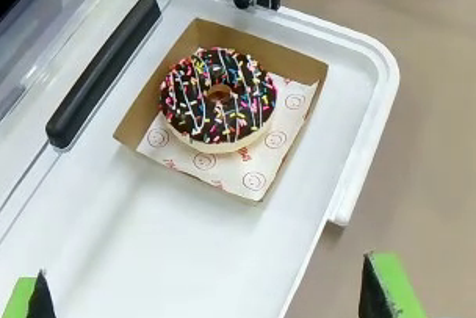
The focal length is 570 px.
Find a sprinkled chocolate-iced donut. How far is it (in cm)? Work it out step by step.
Pixel: (216, 96)
Edge pixels: (179, 61), (257, 139)
Size in the image = sqrt((257 - 179)**2 + (139 - 61)**2) = 110 px
Real size ~ 9.1 cm
Distance = focal length * real size / size in the image = 570 * 9.1 / 110 = 47.2 cm
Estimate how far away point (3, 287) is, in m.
0.405
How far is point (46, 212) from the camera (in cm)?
44.0
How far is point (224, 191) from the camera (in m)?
0.423
